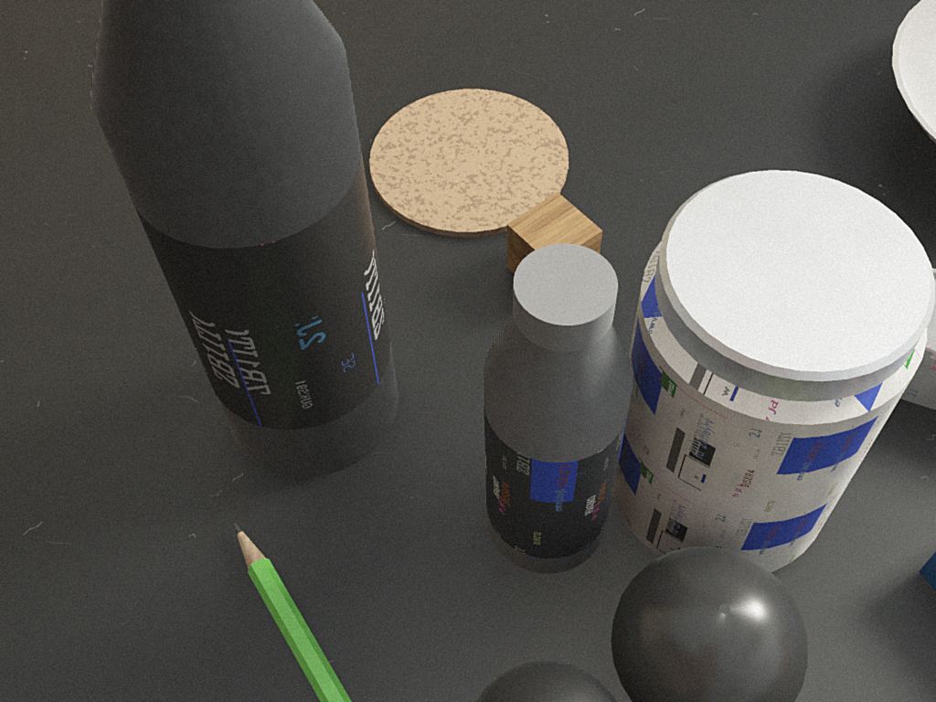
Input: What's the distance to the coaster at (x=467, y=162) from the camera position?
Output: About 53.6 centimetres.
Input: What's the distance to the ball at (x=708, y=632) from the camera position?
Output: About 32.9 centimetres.
Input: Find the depth of the bottle at (x=555, y=410).
Output: About 31.5 centimetres.
Input: Can you tell if the spot at pixel (x=860, y=90) is closer to the camera than the jar at (x=766, y=361)? (yes/no)
Output: No.
Input: Estimate how far the spot at pixel (x=23, y=157) lies from the spot at pixel (x=638, y=270) in the physical scene.
Output: About 33.2 centimetres.
Input: the spot at pixel (x=499, y=104) further from lens than the spot at pixel (x=715, y=207)
(yes/no)
Output: Yes.
